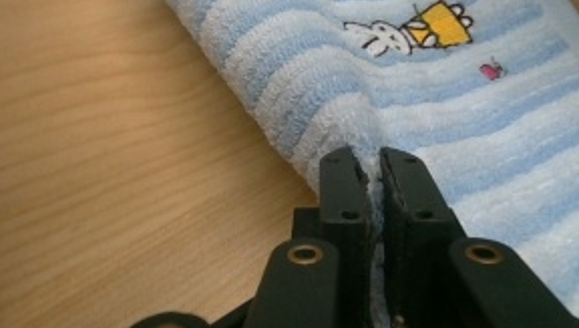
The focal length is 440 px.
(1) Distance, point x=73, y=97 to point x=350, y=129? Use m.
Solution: 0.109 m
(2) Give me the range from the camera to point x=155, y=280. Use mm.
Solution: 129 mm
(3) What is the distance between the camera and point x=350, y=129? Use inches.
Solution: 4.6 in
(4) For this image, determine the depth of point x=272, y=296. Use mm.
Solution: 61 mm
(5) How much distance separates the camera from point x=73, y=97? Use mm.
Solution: 166 mm
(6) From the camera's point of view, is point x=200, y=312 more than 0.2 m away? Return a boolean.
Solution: false
